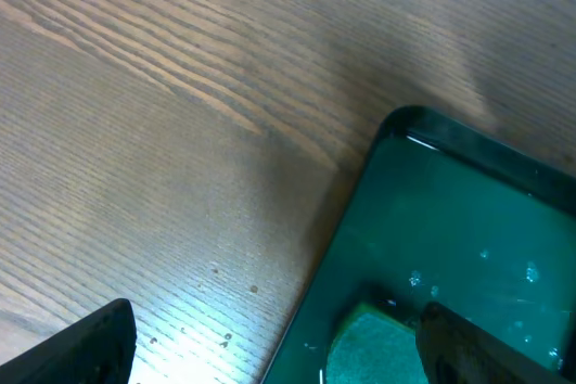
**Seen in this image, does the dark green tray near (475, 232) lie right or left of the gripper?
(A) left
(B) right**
(B) right

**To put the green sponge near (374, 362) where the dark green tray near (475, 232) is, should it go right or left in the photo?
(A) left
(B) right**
(B) right

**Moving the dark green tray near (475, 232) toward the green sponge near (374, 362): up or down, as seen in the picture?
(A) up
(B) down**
(B) down

